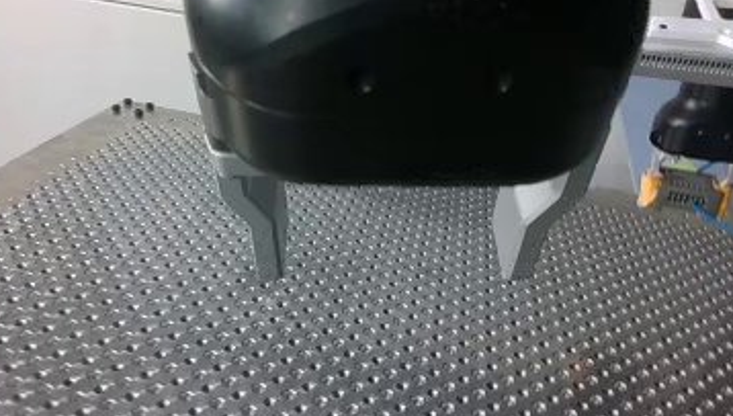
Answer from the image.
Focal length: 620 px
Estimate how far from the lens point (173,62) is.
Answer: 1269 mm
Relative to the camera, is point (87,201) nearer than point (199,386)? Yes or no?
Answer: no
How much depth separates point (287,263) from point (625,265)?
Answer: 81 mm
Report the depth value at point (471,320).
Answer: 488 mm
How far away does point (121,398) sit from the point where this was shot?
Answer: 367 mm
How far is point (471,320) from point (87,201)?
Answer: 363 mm
